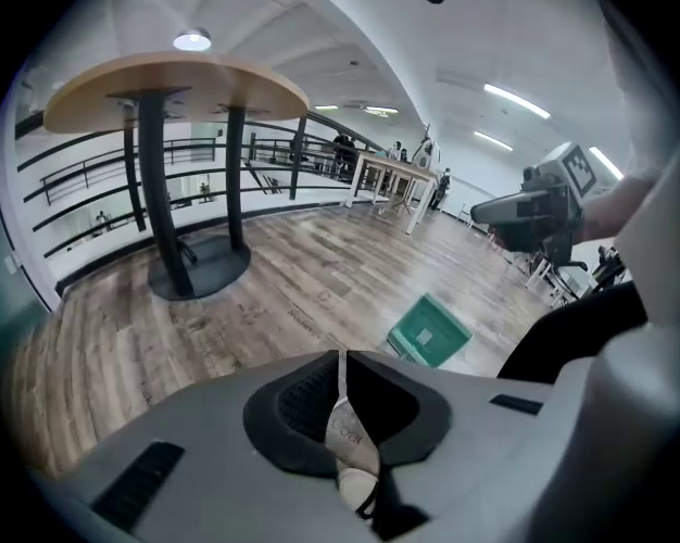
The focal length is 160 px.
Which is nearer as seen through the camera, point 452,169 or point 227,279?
point 227,279

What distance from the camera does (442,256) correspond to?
163.4 centimetres

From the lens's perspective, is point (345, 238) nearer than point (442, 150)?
Yes

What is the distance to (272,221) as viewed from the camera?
4.294 ft

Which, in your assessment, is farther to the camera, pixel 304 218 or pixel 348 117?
pixel 348 117

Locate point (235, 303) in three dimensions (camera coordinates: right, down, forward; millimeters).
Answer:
(-433, 133, 614)

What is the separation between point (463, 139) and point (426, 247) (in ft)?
20.914

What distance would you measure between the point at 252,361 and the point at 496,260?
155.52 inches

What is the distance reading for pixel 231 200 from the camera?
2.330 feet

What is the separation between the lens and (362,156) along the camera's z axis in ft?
6.011

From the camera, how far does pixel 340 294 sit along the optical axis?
80.3 centimetres

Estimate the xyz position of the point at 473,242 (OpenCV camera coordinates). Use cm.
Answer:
(285.4, -61.9, 295.7)

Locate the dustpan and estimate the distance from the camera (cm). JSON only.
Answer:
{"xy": [428, 332], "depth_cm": 58.3}

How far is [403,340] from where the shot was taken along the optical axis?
645 millimetres

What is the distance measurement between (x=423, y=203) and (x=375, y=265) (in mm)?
1199

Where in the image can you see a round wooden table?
(177, 89)

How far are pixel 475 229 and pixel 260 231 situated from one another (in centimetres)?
723.7

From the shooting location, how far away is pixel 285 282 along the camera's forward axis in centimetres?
77.7

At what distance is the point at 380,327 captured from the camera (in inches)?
27.32
